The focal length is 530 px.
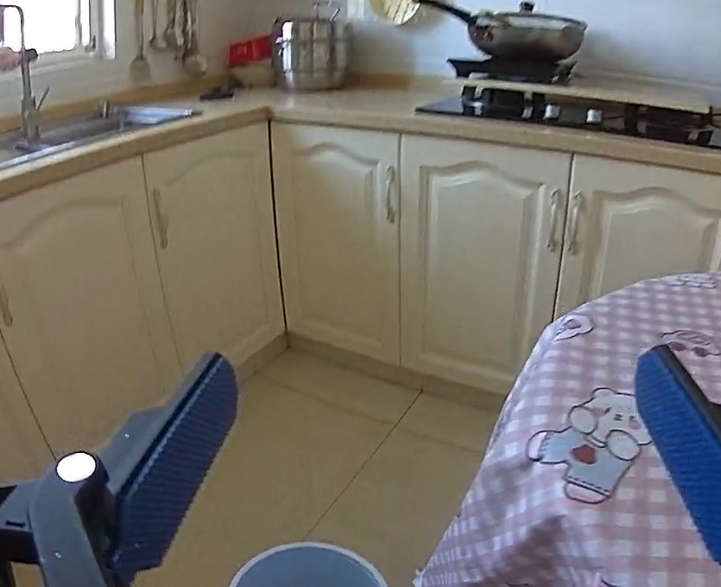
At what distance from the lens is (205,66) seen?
68.41 inches

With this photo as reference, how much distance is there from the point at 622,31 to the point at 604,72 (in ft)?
0.45

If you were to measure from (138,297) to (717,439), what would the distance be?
1.21m

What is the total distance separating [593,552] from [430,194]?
3.317 ft

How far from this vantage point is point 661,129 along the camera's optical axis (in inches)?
41.42

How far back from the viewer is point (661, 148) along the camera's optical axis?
89.1 centimetres

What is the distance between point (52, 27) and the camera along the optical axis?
1.38 m

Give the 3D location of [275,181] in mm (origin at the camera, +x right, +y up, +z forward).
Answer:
(-243, 308, 1455)

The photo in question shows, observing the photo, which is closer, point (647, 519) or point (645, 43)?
point (647, 519)

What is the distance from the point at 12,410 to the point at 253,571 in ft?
1.90

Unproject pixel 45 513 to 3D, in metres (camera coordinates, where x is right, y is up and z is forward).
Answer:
(-0.052, -0.038, 0.071)

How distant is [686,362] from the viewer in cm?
44.0

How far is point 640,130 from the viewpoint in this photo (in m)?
1.04

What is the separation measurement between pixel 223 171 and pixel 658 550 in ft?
4.03

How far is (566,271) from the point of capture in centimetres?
112.0

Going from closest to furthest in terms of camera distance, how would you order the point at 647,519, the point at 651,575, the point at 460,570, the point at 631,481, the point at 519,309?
the point at 651,575 → the point at 647,519 → the point at 631,481 → the point at 460,570 → the point at 519,309

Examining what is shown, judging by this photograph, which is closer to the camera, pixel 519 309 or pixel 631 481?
pixel 631 481

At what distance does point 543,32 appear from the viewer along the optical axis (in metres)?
1.13

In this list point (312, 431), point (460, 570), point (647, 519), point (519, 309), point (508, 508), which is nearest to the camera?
point (647, 519)

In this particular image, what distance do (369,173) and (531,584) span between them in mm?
1052

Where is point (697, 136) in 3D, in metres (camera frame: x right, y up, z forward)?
(0.765, 0.340, 0.995)

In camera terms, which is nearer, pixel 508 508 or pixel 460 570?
pixel 508 508

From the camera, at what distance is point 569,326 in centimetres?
51.7
